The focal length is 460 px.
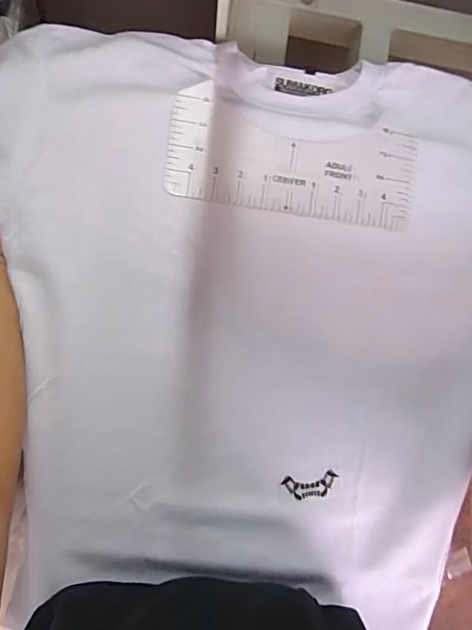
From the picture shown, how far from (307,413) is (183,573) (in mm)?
198

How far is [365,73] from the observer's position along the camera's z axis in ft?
1.639

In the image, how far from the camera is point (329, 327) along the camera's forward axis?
0.466 metres

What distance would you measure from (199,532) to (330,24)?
25.37 inches

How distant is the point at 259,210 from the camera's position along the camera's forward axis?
0.467 metres

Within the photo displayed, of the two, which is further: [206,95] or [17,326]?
[206,95]

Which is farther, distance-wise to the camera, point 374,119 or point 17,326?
point 374,119

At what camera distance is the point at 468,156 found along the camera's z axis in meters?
0.486

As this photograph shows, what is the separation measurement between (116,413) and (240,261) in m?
0.190

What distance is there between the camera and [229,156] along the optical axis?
1.537ft

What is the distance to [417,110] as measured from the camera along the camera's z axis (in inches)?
19.40

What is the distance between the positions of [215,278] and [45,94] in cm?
23.9

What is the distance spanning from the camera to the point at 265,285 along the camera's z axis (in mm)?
461

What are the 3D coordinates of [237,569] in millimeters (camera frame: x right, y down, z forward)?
(1, 249, 451)

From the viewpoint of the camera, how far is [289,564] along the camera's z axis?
457 millimetres

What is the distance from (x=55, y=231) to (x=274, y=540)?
0.369 meters

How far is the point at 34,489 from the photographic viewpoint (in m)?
0.435

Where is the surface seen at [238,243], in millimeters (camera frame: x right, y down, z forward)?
(3, -71, 460)

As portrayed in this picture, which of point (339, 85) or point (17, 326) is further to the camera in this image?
point (339, 85)

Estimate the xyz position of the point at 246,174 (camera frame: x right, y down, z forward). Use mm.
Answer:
(11, -144, 469)

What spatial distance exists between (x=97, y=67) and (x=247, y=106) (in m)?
0.155
